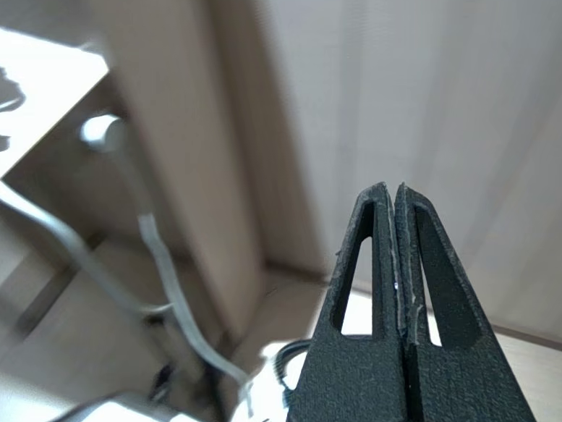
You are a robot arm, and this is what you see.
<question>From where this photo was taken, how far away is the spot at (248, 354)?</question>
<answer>96.5 cm</answer>
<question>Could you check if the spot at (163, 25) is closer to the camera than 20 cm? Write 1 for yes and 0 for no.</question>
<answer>0</answer>
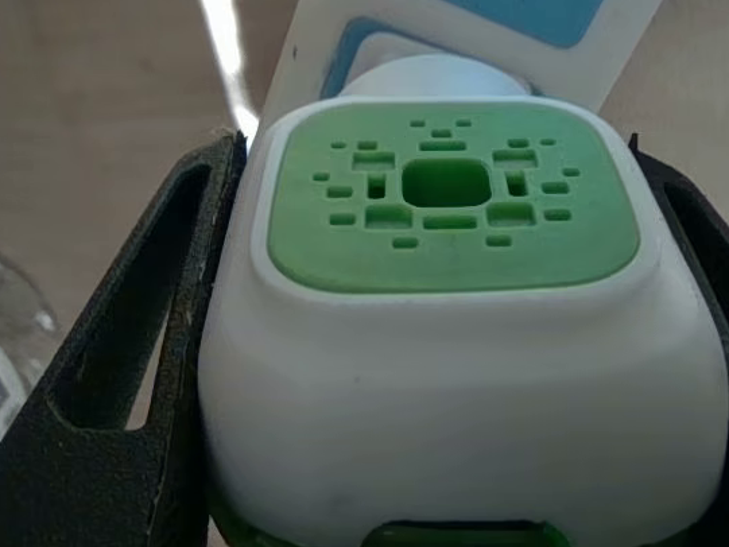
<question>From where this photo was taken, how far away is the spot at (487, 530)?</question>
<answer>7.5 cm</answer>
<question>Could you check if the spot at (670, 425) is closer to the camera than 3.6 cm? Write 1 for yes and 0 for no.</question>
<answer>0</answer>
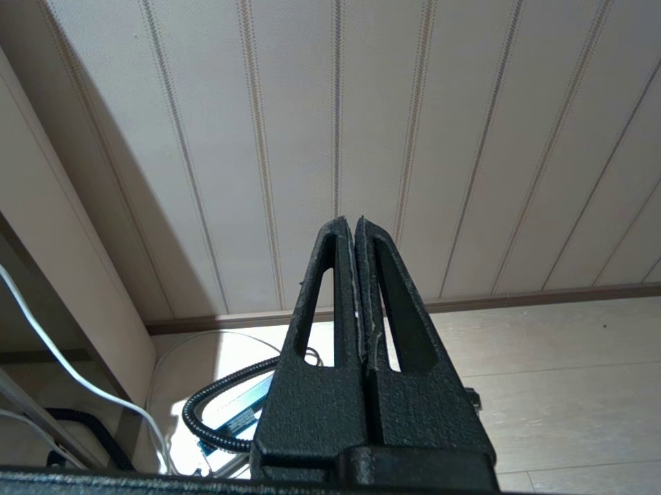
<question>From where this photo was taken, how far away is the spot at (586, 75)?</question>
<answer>57.4 cm</answer>
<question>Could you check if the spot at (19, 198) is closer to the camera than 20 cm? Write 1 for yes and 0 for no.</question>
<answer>0</answer>
